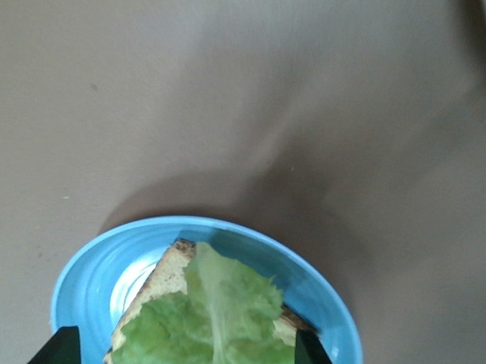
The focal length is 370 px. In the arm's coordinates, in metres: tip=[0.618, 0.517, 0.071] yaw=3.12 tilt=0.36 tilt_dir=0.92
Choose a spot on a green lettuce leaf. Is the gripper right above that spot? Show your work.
Green lettuce leaf: at (200, 353)
Going straight down, the gripper lands at: (205, 298)
Offset right in the image ≈ -0.001 m
Offset up in the image ≈ -0.029 m
Image right, in the arm's axes = (cos(yaw), sin(yaw)) = (cos(3.12), sin(3.12)) = (-1.000, 0.022)
Image up, in the arm's axes = (-sin(yaw), cos(yaw)) = (-0.022, -1.000)
Move = offset right × image right + offset up × image up = -0.001 × (-1.000, 0.022) + (-0.029) × (-0.022, -1.000) = (0.002, 0.029) m
Target = tip + move = (0.618, 0.517) + (0.002, 0.029) = (0.620, 0.546) m
Distance to move = √(0.002² + 0.029²) = 0.029 m
Lined up (within 0.02 m)? 0.029 ≥ 0.02, so no
